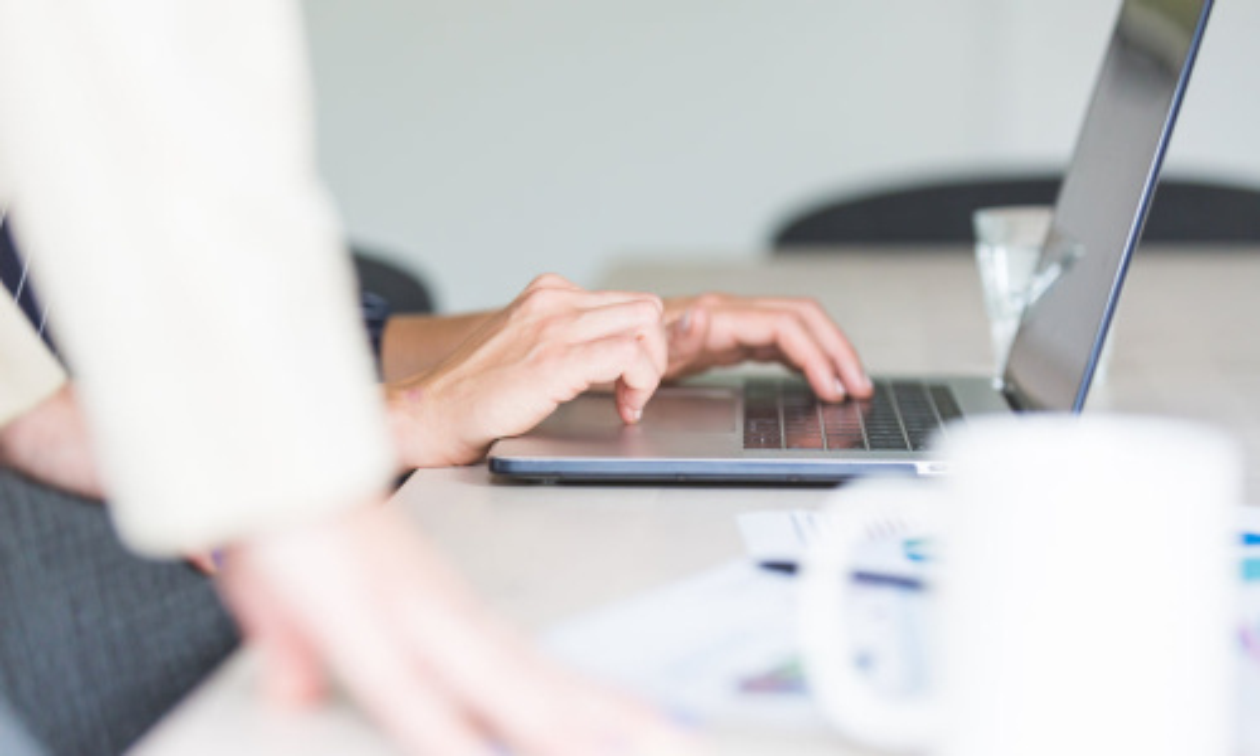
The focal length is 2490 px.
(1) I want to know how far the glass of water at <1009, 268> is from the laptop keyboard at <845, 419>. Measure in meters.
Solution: 0.21 m.
